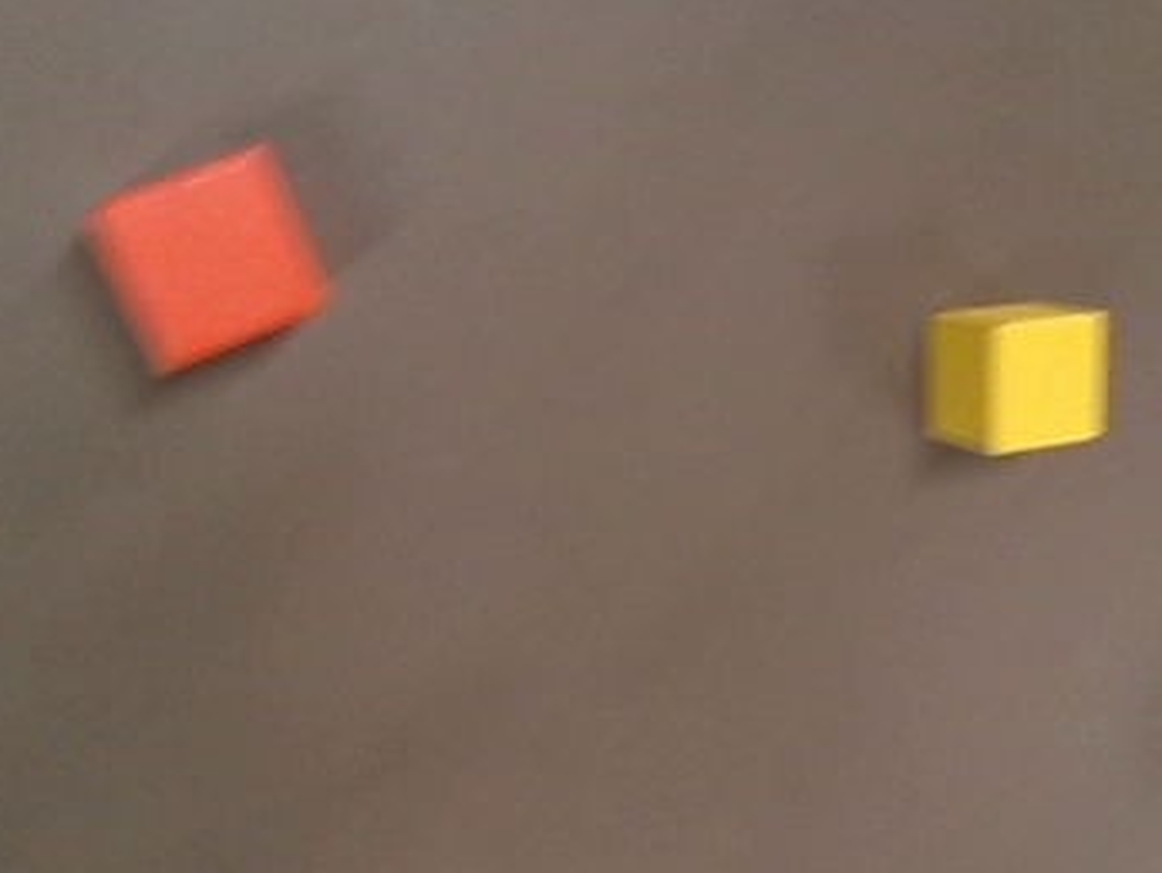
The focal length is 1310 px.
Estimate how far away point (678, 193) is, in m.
0.479
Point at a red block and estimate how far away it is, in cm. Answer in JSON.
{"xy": [200, 251], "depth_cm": 37.8}
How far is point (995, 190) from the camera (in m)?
0.530
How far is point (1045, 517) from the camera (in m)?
0.575
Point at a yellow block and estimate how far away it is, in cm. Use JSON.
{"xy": [1018, 372], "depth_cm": 49.7}
